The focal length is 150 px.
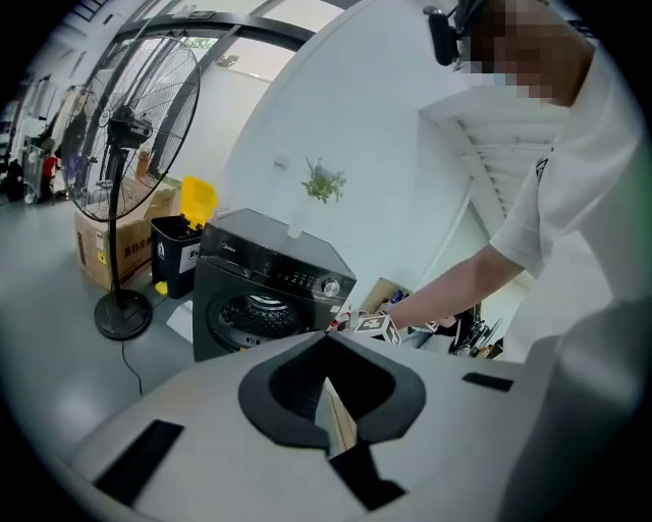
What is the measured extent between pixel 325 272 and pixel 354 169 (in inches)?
38.87

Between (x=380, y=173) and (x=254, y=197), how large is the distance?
1.05m

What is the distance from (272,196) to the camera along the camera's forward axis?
1093 millimetres

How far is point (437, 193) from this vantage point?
134.6cm

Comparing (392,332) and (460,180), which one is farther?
(460,180)

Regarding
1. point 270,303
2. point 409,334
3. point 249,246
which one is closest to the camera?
point 249,246

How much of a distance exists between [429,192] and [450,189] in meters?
0.36

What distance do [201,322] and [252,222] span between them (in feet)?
1.66

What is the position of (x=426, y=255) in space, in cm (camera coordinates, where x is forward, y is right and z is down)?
(162.7, 118.4, -5.0)

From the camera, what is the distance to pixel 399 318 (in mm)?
313

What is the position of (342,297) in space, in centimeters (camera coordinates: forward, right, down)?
(62.1, 7.0, 15.5)

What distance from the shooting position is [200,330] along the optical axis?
0.56m

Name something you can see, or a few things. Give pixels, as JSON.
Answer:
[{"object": "standing fan", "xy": [122, 185]}]

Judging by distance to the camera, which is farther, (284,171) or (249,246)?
(284,171)

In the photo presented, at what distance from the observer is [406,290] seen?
1.76 metres

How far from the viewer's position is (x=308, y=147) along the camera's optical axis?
100.3cm

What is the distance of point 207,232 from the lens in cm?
42.5

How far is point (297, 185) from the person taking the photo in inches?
43.25
